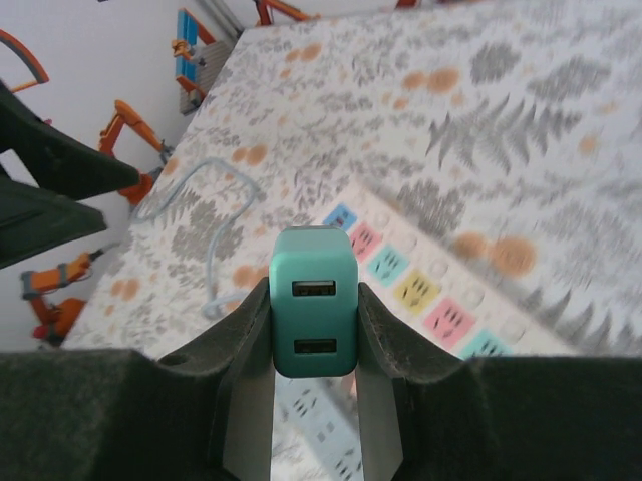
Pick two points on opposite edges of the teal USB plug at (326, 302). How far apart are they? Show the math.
True span ≈ 2.6 cm
Endpoints: (271, 302), (357, 302)
Span in the image = 357 − 271 = 86 px
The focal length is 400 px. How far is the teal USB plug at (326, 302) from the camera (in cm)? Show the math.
Depth = focal length × true span ÷ span in the image = 400 × 2.6 ÷ 86 = 12.1 cm
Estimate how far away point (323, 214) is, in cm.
46.6
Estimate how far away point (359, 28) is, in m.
0.624
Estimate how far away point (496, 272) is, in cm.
37.2
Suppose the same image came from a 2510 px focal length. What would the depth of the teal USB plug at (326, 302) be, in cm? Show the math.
Depth = focal length × true span ÷ span in the image = 2510 × 2.6 ÷ 86 = 75.9 cm
